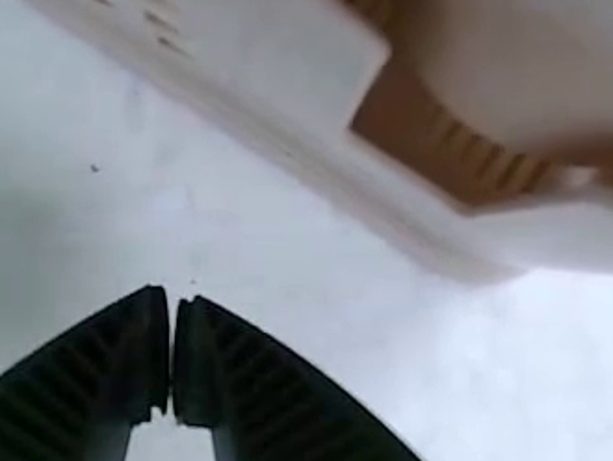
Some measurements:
pixel 357,372 camera distance (centimeters):
18.4
camera depth of pixel 234,136 (centimeters):
18.4
pixel 234,136 / pixel 207,279 distance (centimeters):
3.2
